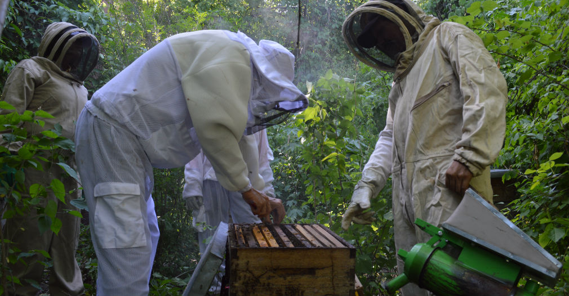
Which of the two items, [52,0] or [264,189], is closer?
[264,189]

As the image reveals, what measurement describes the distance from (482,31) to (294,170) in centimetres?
250

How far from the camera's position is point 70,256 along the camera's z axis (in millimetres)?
3334

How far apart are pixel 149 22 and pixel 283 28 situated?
5027 mm

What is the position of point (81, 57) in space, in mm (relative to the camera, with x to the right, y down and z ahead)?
(-1844, -826, 3535)

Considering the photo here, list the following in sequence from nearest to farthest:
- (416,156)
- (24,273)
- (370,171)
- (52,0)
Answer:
1. (416,156)
2. (370,171)
3. (24,273)
4. (52,0)

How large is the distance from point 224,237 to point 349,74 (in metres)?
8.69

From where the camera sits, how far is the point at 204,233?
3.74 m

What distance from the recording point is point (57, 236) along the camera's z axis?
3250mm

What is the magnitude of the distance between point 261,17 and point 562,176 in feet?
28.3

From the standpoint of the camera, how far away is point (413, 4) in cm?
223

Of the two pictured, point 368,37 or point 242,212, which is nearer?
point 368,37

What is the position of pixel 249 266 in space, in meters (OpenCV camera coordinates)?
(-0.14, 0.48, 1.58)

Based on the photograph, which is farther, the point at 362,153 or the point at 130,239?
the point at 362,153

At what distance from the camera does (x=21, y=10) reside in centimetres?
499

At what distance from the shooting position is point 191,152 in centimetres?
234

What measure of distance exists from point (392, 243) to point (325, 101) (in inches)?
47.3

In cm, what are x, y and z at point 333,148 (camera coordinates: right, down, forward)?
(39, 0, 310)

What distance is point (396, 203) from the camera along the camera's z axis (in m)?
2.18

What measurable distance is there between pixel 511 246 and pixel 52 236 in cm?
337

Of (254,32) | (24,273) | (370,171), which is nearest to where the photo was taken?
(370,171)

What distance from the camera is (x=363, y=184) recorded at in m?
2.31

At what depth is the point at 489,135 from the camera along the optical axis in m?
1.63
